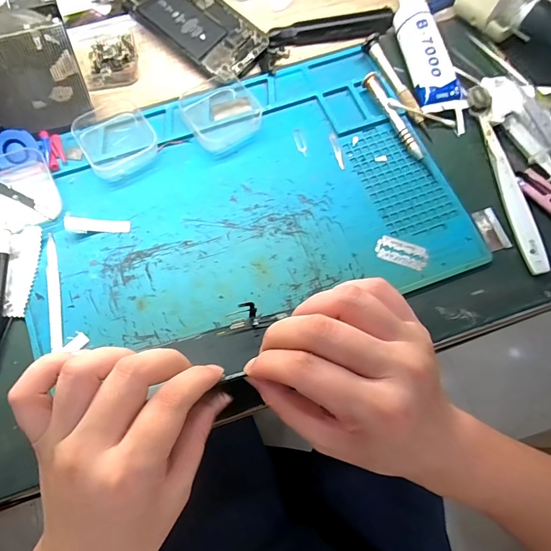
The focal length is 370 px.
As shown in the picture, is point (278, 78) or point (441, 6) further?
point (441, 6)

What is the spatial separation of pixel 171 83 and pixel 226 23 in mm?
79

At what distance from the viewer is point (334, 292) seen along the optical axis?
0.676ft

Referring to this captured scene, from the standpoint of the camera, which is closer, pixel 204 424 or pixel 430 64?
pixel 204 424

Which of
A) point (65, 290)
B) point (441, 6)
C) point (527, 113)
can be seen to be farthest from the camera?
point (441, 6)

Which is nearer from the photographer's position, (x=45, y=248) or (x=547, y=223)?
(x=45, y=248)

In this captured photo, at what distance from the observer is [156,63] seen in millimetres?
401

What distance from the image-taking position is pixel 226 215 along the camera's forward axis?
33.5cm

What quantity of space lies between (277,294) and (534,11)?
0.35m

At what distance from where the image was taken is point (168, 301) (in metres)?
0.29

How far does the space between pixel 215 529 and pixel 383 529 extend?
20.1cm

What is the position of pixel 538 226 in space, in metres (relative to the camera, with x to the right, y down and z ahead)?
(0.210, -0.035, 0.355)

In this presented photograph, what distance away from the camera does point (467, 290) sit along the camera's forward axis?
33.4 centimetres

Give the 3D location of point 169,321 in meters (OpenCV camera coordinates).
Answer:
(-0.087, 0.038, 0.289)

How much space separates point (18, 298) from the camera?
0.28 meters

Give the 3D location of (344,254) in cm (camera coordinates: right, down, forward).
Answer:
(5.4, -1.4, 33.3)

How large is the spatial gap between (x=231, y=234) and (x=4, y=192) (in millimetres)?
199

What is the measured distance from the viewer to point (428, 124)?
1.303 feet

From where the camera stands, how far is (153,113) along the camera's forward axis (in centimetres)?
36.6

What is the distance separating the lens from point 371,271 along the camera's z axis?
1.078 feet

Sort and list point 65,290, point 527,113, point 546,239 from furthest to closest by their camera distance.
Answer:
point 527,113
point 546,239
point 65,290

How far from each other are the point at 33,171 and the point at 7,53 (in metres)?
0.08

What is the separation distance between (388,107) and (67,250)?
312mm
